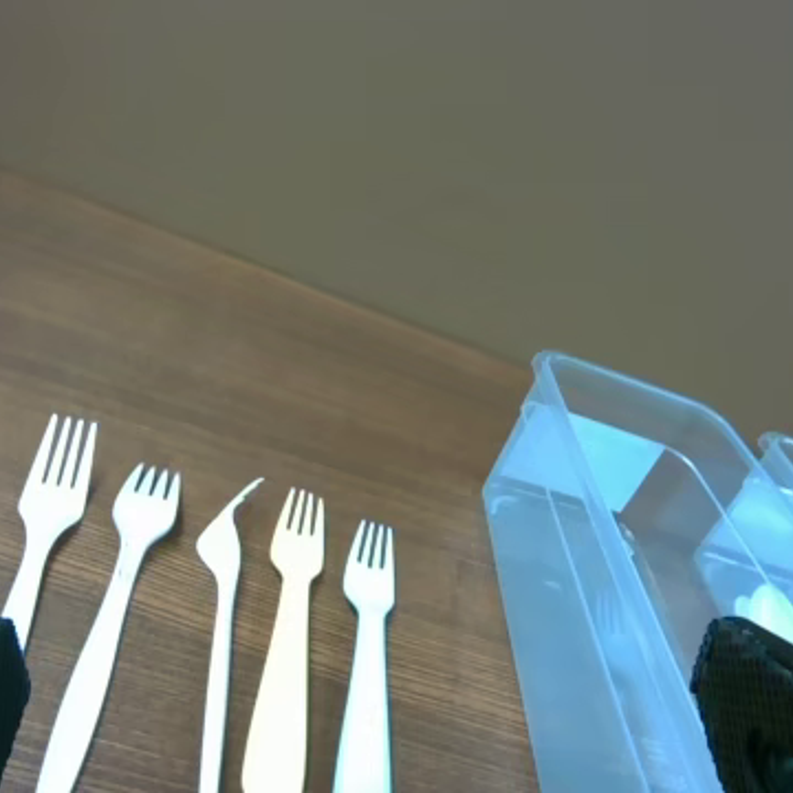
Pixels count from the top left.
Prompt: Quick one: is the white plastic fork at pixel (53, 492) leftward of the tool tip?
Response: Yes.

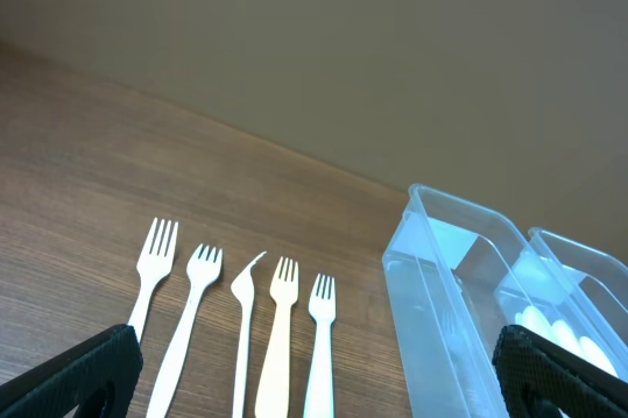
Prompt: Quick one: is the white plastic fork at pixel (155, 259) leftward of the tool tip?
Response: Yes.

